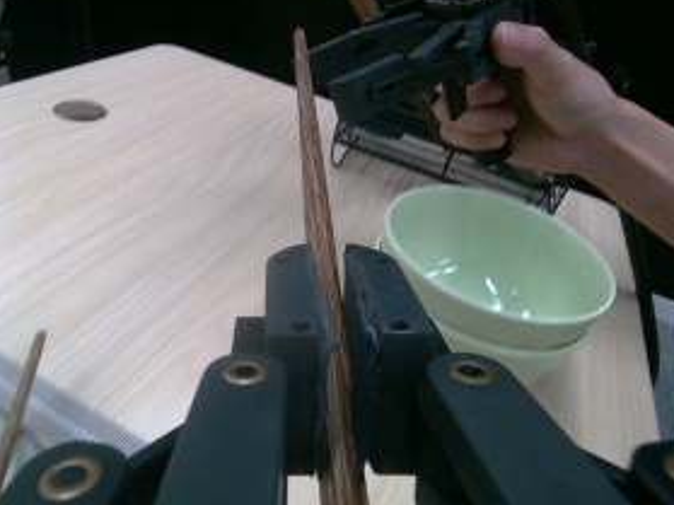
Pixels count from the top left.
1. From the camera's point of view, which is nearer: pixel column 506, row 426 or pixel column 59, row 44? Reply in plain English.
Closer: pixel column 506, row 426
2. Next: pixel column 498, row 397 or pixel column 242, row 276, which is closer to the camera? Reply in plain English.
I'd say pixel column 498, row 397.
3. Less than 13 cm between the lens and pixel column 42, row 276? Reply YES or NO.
NO.
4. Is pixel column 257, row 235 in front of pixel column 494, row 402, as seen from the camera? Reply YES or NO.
NO.
